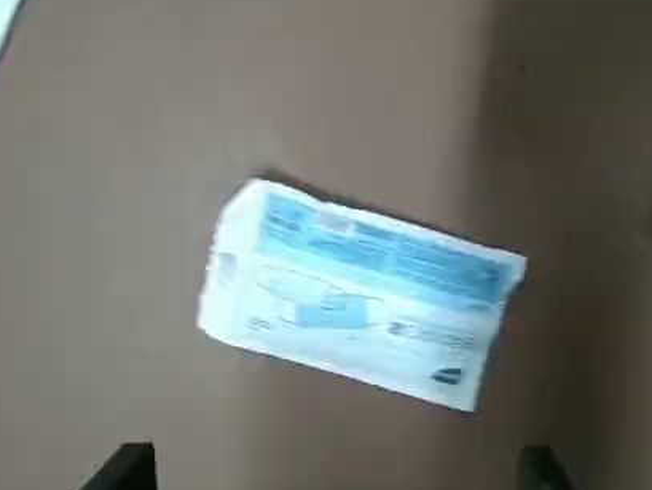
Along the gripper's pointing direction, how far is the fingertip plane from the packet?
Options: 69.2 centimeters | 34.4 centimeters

34.4 centimeters

